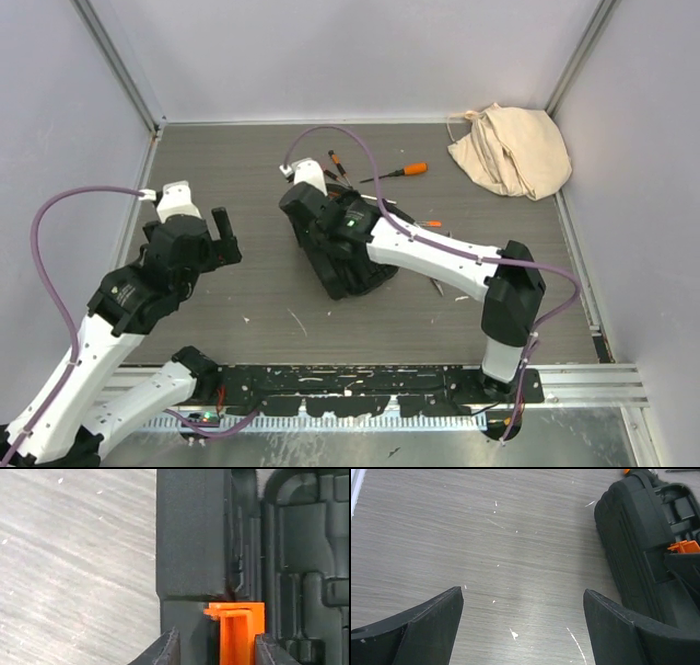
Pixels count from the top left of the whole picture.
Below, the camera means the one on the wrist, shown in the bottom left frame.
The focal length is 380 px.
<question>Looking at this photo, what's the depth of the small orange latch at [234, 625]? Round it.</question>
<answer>around 14 cm</answer>
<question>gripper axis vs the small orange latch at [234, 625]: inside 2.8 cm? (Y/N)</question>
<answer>Y</answer>
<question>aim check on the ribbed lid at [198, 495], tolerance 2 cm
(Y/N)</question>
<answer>N</answer>
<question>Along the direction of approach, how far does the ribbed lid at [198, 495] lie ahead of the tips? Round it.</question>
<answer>around 5 cm</answer>
